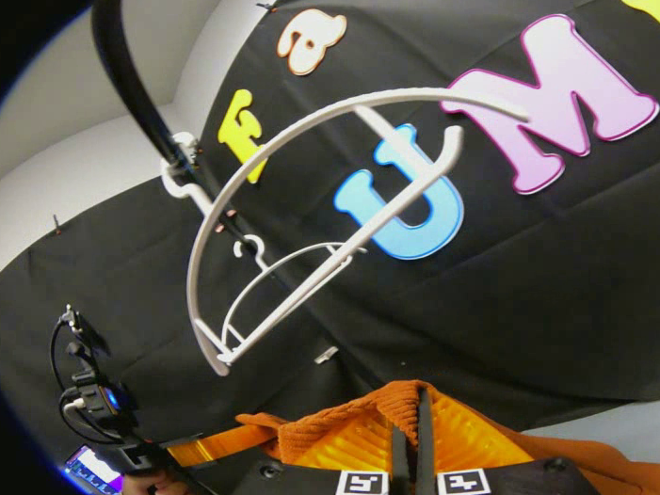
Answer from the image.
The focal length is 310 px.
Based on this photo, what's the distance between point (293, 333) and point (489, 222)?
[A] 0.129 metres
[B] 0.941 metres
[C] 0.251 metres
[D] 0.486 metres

[B] 0.941 metres

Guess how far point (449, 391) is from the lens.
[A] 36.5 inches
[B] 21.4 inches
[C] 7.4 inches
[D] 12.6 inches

[A] 36.5 inches

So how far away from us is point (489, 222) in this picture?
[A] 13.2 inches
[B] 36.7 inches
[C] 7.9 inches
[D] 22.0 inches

[D] 22.0 inches

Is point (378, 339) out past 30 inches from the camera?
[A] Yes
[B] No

[A] Yes

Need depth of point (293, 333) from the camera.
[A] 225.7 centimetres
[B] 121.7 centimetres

[B] 121.7 centimetres

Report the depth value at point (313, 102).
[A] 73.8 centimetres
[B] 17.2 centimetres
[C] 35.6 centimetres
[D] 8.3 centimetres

[A] 73.8 centimetres

